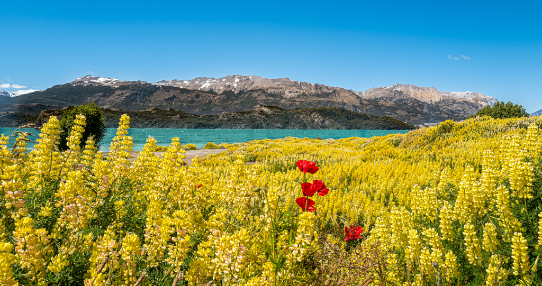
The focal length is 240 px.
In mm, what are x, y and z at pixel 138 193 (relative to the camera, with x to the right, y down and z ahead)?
(-1308, 501, 2408)

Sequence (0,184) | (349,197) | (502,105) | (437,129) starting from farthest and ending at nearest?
(502,105)
(437,129)
(349,197)
(0,184)

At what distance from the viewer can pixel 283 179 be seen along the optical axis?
21.3 ft

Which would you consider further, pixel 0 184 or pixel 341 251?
pixel 341 251

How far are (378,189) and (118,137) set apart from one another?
505 centimetres

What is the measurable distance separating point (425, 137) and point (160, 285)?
1182 centimetres

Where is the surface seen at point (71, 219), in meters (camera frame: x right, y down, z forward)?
(-1.10, 0.42, 1.35)

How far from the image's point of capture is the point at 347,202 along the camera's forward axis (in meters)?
4.46

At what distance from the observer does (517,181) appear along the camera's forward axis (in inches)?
72.4

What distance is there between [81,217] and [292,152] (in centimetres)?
1126

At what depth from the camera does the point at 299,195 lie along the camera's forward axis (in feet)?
14.2

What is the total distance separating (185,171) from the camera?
233 cm

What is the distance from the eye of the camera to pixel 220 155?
43.2 feet

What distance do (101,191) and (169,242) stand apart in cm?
64

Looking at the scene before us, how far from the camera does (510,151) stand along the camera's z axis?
226 centimetres

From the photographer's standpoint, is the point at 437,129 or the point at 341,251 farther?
the point at 437,129

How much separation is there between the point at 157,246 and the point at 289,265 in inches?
31.6

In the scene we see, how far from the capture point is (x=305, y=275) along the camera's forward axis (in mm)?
1876

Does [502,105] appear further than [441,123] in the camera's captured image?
Yes

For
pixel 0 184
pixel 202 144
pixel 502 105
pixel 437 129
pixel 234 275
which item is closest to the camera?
pixel 234 275

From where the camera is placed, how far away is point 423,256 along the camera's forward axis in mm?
1577

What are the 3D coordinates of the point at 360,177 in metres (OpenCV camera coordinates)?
(2.45, 0.94, 6.70)

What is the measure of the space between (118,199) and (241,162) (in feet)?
4.12
